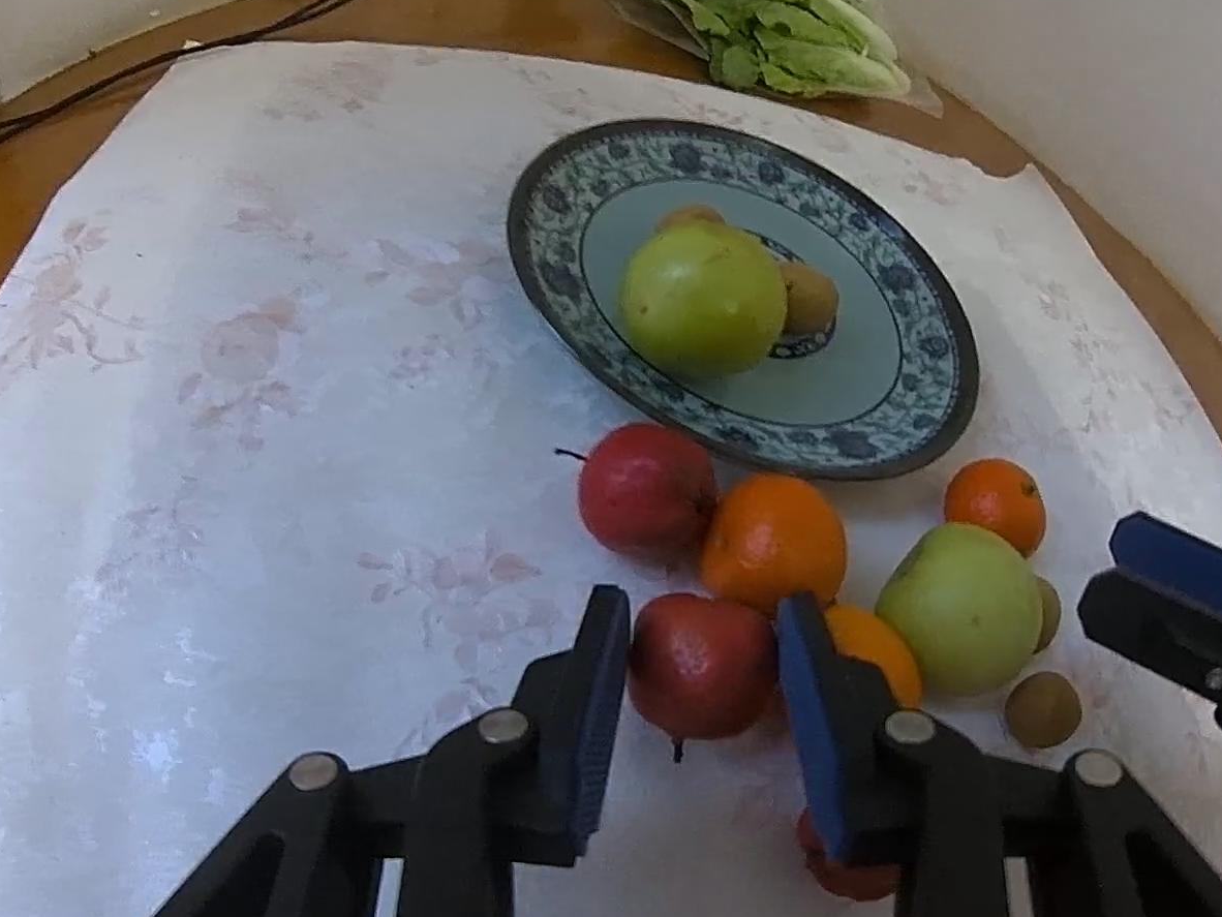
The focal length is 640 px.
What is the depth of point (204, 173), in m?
0.171
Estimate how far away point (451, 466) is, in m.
0.149
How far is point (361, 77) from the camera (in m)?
0.236
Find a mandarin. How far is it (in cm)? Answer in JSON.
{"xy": [995, 506], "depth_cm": 17.5}
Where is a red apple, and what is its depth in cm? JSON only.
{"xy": [698, 668], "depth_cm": 11.6}
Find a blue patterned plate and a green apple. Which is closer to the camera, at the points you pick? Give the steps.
Blue patterned plate: pixel (942, 379), depth: about 22.0 cm
Green apple: pixel (704, 301), depth: about 15.7 cm
Depths: 15.7 < 22.0
Closer to the camera: green apple
